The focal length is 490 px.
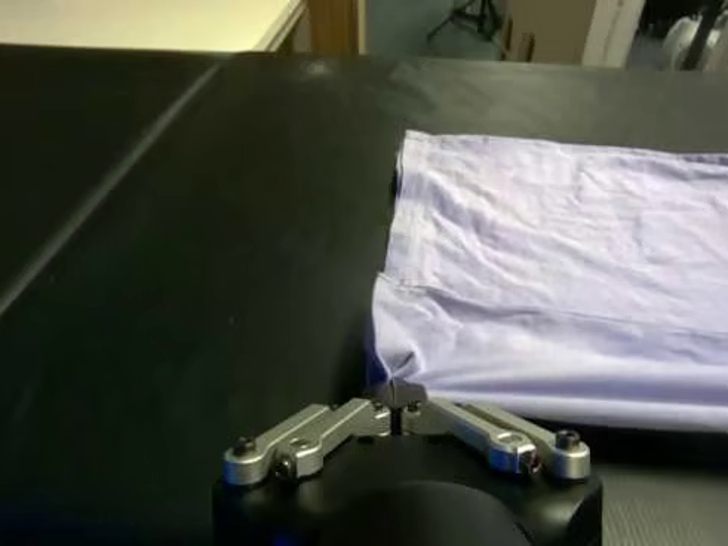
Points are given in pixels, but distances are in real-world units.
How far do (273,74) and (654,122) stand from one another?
0.42 m

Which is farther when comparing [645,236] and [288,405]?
[645,236]

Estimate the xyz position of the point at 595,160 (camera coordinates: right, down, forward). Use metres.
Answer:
(0.201, -0.097, 0.420)

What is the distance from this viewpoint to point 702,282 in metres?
0.31

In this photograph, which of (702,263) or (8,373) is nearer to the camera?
(8,373)

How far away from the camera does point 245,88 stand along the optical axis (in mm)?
551

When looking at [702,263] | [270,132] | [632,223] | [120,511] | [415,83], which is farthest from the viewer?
[415,83]

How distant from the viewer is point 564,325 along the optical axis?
28.4 centimetres

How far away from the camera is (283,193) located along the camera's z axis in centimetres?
39.4

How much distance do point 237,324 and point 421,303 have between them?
0.11 m

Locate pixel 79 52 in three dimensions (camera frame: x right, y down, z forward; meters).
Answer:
(-0.374, -0.289, 0.640)

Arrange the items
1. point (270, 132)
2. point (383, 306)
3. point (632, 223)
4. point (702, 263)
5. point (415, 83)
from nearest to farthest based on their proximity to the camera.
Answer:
point (383, 306)
point (702, 263)
point (632, 223)
point (270, 132)
point (415, 83)

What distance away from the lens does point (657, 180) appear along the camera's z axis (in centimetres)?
39.9

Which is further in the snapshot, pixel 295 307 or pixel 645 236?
pixel 645 236

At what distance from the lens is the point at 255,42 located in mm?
712

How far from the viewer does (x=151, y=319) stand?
0.956 feet

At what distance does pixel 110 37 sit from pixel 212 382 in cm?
66.1

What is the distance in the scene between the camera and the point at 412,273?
314mm

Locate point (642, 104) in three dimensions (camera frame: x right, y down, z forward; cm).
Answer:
(30.4, -18.3, 52.3)

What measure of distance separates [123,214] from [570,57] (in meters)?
1.23

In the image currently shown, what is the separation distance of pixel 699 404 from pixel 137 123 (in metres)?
0.52

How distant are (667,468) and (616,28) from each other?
1199mm

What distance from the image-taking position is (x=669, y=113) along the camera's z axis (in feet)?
1.67
